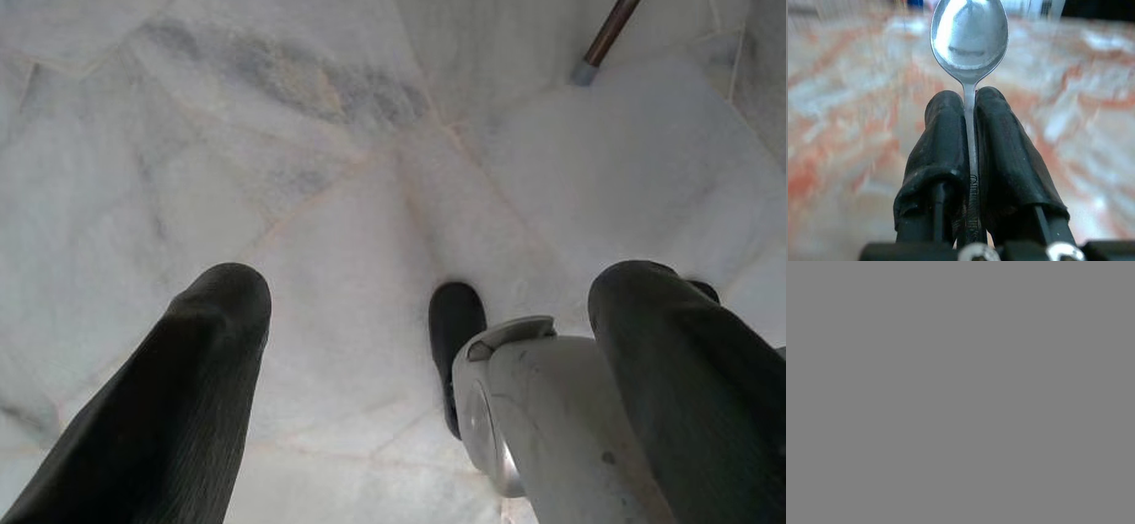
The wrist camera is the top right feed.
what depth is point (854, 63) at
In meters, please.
0.383 m.
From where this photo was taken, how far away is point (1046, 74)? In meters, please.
0.370 m.
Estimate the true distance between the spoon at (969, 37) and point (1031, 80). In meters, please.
0.267 m.
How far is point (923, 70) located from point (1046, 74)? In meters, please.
0.210 m.
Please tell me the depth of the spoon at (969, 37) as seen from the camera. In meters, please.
0.112 m.
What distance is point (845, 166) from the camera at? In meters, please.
0.202 m.
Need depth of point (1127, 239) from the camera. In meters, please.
0.158 m.
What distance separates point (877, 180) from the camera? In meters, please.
0.191 m.
